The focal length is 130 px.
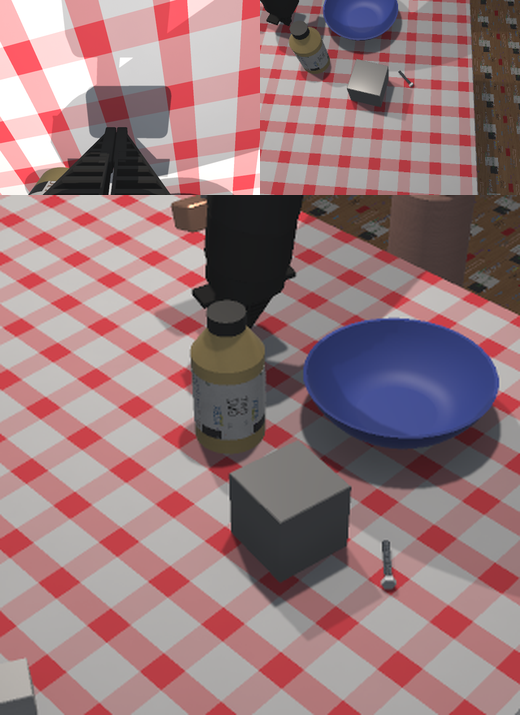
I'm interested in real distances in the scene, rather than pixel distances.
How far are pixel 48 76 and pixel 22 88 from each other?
0.025 metres

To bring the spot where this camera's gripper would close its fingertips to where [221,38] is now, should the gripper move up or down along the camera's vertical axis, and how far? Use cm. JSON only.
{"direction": "up", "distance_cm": 6.7}

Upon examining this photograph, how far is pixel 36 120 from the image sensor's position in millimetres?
116

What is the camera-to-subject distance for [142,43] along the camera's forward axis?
3.63 inches

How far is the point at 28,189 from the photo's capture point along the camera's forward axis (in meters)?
0.146

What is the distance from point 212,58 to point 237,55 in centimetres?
1.7

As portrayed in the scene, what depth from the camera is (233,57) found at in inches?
3.71

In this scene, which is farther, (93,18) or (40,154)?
(40,154)

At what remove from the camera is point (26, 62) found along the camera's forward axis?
9.8cm

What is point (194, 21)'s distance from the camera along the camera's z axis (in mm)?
87

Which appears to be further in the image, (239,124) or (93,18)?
(239,124)

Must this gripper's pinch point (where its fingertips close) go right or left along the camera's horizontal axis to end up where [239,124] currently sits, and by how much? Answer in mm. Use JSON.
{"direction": "right", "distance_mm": 105}

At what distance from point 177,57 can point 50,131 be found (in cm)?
12.6

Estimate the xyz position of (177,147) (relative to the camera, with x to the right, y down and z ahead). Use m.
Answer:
(0.045, 0.047, 0.123)

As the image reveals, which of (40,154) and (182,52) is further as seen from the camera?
(40,154)

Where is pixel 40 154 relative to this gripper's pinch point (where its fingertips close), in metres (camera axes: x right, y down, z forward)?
(-0.079, 0.031, 0.034)

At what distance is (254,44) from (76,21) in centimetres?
12.5

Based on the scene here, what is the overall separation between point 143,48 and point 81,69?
49 mm

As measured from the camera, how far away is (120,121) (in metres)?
0.114

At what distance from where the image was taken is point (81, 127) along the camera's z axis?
0.117 meters

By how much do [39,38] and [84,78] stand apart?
4.1 cm

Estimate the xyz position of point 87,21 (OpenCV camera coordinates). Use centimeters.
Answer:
(-2.9, -5.2, 8.8)

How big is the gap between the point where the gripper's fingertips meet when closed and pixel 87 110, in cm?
3.5

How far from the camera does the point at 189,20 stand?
87 millimetres

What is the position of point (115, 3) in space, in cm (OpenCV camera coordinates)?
(-0.9, -6.1, 8.4)
